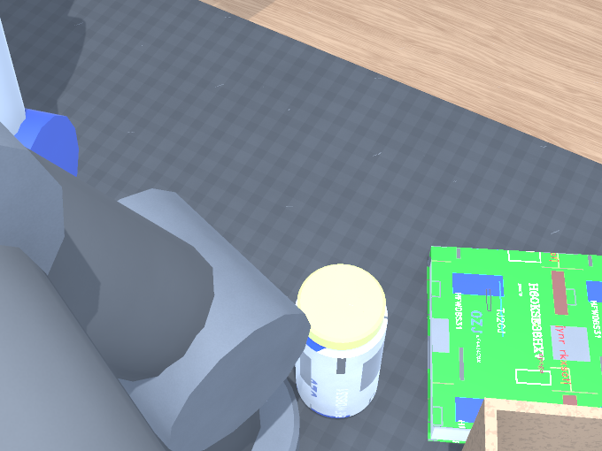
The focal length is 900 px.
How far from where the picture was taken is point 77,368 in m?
0.262

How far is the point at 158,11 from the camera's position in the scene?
2.998ft

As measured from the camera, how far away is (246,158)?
0.811 metres

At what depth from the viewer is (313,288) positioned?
0.587m

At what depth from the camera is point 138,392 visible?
0.460 metres

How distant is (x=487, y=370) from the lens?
0.665 meters

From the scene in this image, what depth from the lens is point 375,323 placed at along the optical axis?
57.3 centimetres

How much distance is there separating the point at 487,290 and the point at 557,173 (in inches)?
6.33

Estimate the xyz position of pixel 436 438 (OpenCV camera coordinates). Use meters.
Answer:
(0.100, 0.157, 0.667)

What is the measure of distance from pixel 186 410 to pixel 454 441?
0.286 m

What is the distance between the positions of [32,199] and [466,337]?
475mm

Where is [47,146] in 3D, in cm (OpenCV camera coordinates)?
(-15.4, -4.8, 54.2)

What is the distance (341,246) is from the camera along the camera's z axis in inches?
29.95

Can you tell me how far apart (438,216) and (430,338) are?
119 mm

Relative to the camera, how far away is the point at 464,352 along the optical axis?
0.673m

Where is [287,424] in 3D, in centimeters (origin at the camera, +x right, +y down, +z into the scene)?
(-1.0, 14.2, 64.1)
